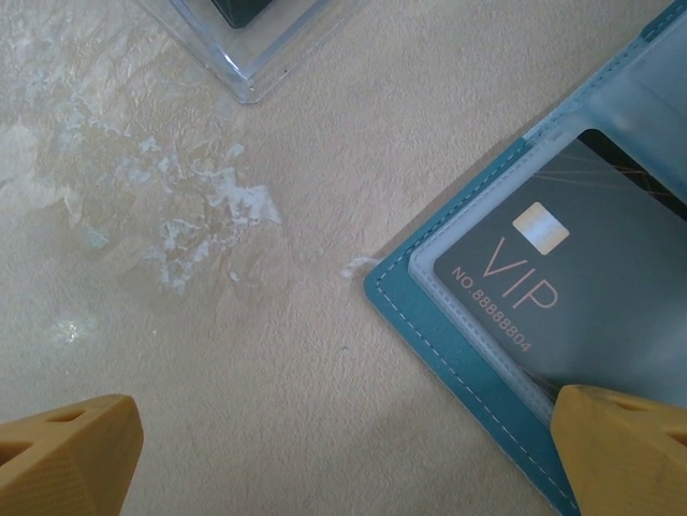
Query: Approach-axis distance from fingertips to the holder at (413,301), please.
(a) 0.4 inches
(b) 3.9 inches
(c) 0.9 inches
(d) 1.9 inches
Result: (c) 0.9 inches
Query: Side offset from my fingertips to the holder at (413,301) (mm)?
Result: right by 18 millimetres
